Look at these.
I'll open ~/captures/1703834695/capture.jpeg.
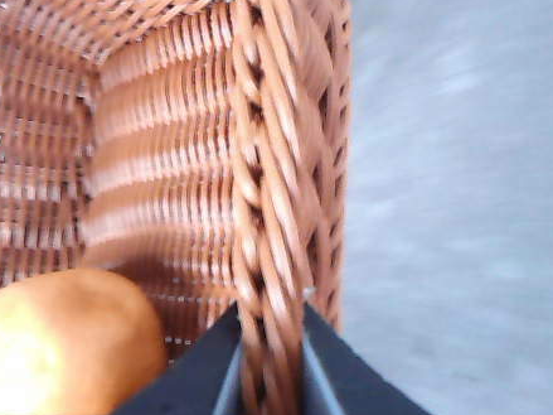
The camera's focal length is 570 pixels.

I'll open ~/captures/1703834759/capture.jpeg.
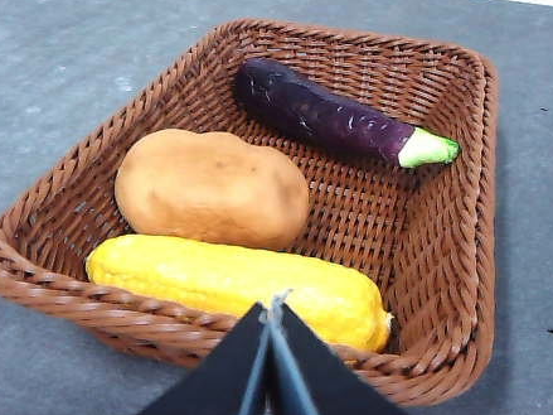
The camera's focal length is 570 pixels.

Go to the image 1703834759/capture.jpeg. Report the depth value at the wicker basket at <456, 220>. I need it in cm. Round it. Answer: 25
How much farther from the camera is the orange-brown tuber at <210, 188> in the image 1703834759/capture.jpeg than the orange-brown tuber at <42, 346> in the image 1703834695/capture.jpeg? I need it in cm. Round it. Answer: 7
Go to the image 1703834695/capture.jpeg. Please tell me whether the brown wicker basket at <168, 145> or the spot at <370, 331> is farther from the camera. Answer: spot at <370, 331>
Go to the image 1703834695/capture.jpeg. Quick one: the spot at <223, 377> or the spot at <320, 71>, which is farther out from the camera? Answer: spot at <320, 71>
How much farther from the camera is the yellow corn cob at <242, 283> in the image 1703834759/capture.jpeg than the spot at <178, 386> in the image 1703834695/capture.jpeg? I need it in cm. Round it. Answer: 13
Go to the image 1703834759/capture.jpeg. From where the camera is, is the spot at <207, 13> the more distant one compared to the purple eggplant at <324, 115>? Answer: yes
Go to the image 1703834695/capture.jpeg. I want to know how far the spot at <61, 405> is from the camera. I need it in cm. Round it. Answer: 17
